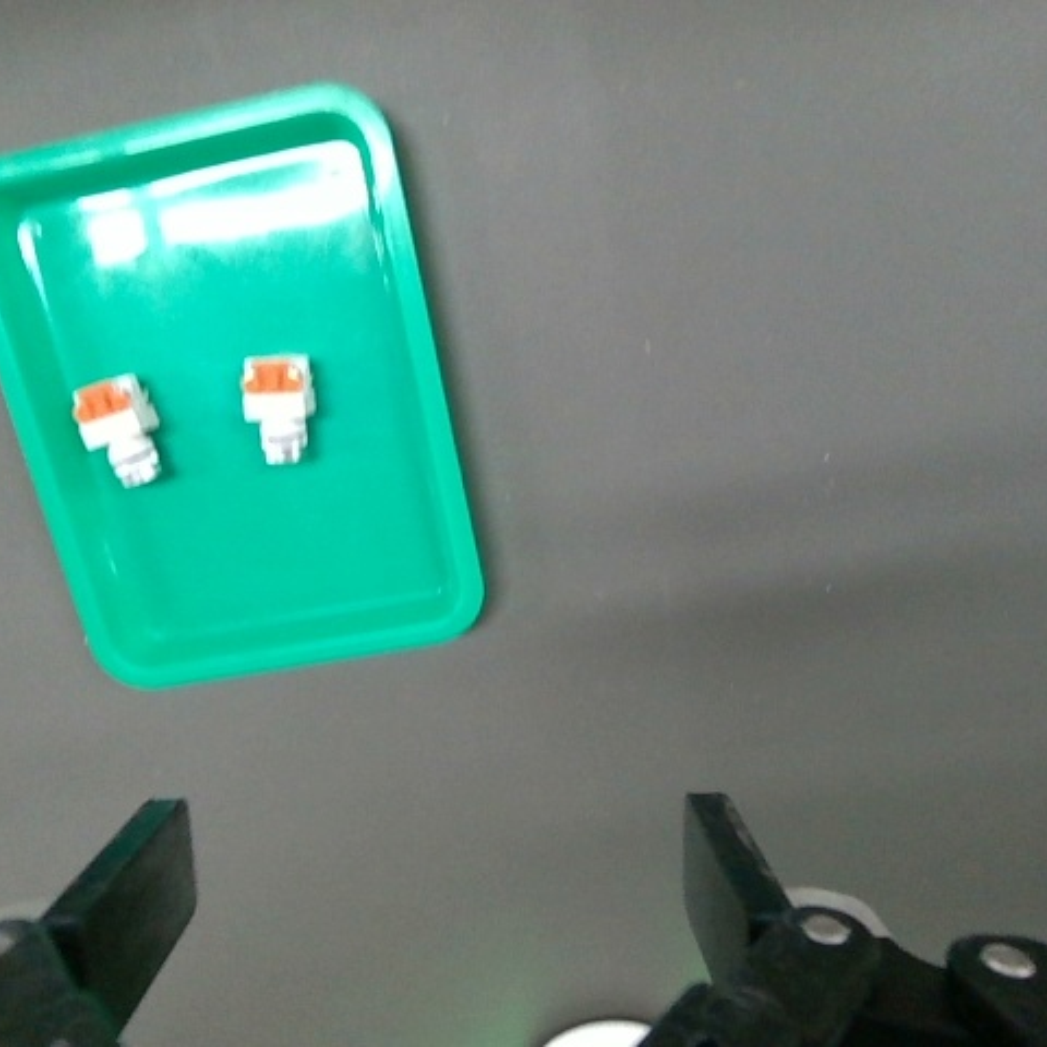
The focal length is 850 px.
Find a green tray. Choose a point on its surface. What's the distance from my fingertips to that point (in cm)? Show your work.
Where the fingertips would meet: at (442, 852), depth: about 16.4 cm
Green tray: at (426, 437), depth: about 50.8 cm
Ahead = object depth - fingertip depth = 50.8 - 16.4 = 34.4 cm
Right of the fingertips: about -3.1 cm
Down from the fingertips: about -11.9 cm
Distance = sqrt(ahead^2 + right^2 + down^2) = sqrt(34.4^2 + (-3.1)^2 + (-11.9)^2) = 36.5 cm
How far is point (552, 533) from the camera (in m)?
0.54
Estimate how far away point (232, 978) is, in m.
0.65
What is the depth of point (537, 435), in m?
0.53
